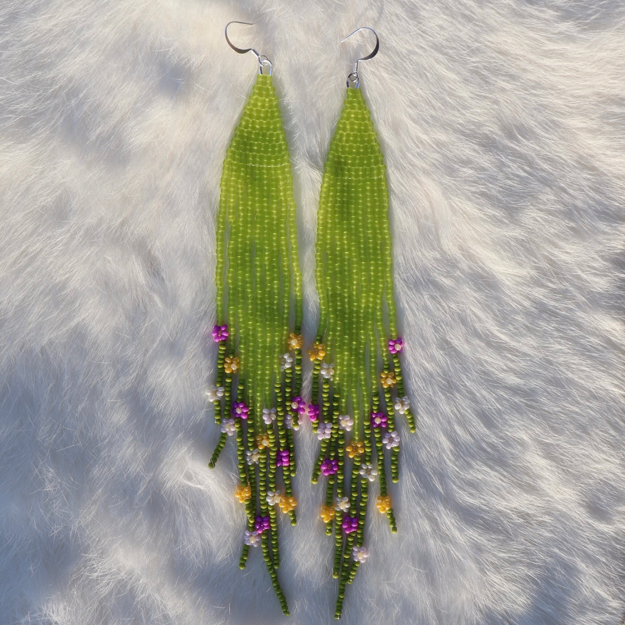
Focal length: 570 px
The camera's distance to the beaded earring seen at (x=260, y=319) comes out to 137 mm.
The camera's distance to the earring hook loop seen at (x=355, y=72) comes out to 135 mm.
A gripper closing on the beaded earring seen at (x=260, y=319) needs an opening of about 20 mm.
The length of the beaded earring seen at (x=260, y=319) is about 143 mm.
